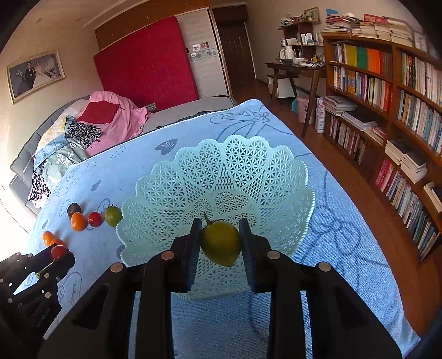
* **the yellow-green tomato located at <221, 243> camera range:** 10 cm
* **the lattice basket located at <171, 193> camera range:** 25 cm
* **the spot at pixel <280, 266> range from camera:** 7 cm
* **distance from camera to the spot at pixel <200, 76>:** 279 cm
* **the spot at pixel <329, 192> farther than the spot at pixel <318, 255> by:** 6 cm
